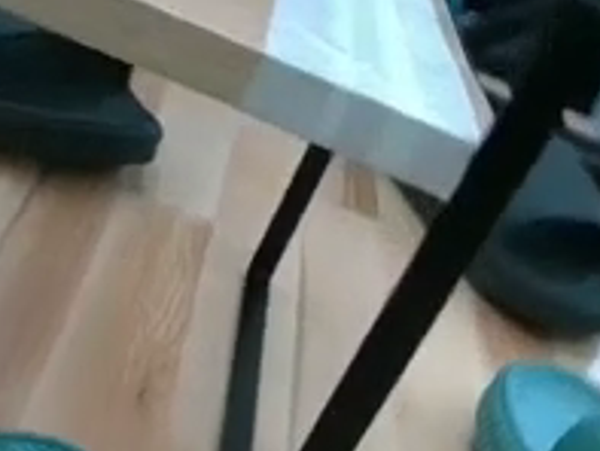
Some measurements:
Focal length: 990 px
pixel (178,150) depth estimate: 51.1 cm
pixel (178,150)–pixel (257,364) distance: 17.0 cm
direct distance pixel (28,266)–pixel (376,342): 19.5 cm
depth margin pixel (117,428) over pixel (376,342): 9.9 cm
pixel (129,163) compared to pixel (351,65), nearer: Pixel (351,65)
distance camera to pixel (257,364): 37.5 cm
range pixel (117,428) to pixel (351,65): 16.0 cm
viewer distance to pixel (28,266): 36.7 cm
